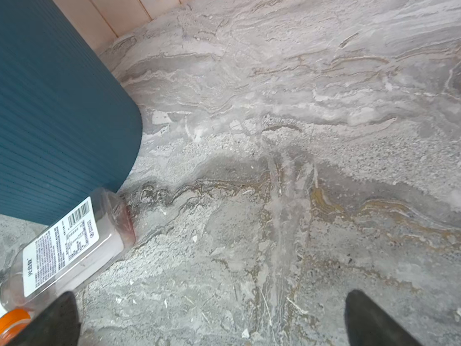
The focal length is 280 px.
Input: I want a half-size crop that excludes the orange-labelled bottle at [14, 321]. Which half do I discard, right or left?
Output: left
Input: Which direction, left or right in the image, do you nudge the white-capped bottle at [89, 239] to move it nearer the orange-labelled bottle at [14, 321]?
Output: left
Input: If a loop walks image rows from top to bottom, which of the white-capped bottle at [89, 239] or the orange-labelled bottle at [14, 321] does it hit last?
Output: the orange-labelled bottle
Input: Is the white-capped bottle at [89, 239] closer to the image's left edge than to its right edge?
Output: yes
